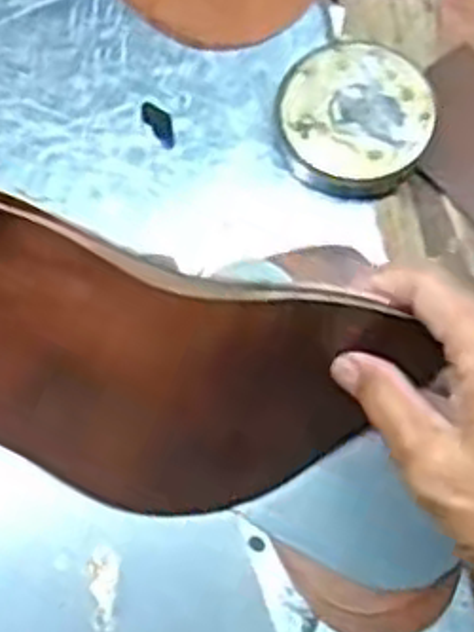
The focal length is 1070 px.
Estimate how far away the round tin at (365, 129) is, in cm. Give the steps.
Edges: (274, 117), (437, 117)
Real span ≈ 8.2 cm
Span in the image = 437 - 274 = 163 px
Distance from the camera = focal length × real span / span in the image = 1070 × 8.2 / 163 = 53.8 cm
